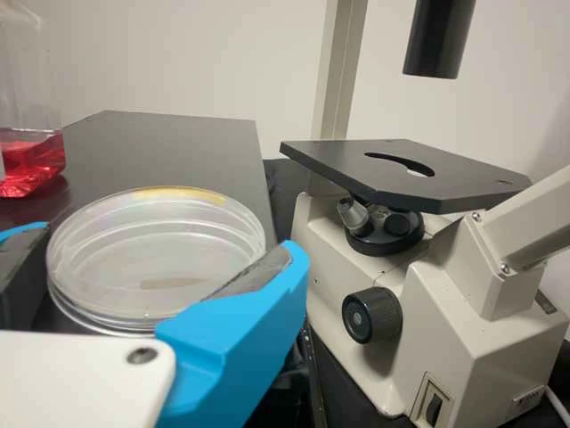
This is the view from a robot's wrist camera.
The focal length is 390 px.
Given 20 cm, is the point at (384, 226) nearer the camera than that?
no
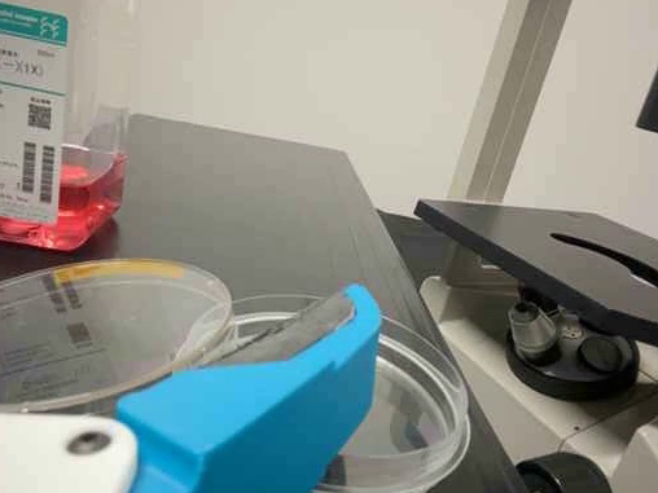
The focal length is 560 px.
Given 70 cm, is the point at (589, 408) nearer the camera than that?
yes
